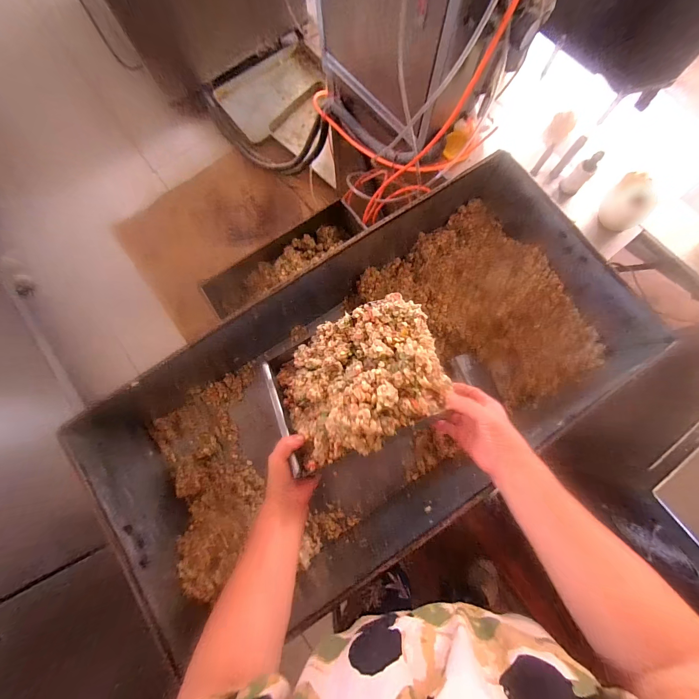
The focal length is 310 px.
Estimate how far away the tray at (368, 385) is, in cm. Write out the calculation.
Edges: (278, 410), (437, 353)
Actual size ~ 25.4 cm
Size in the image = sqrt((437 - 278)**2 + (410 - 353)**2) = 169 px
Depth = focal length * actual size / size in the image = 310 * 25.4 / 169 = 46.6 cm
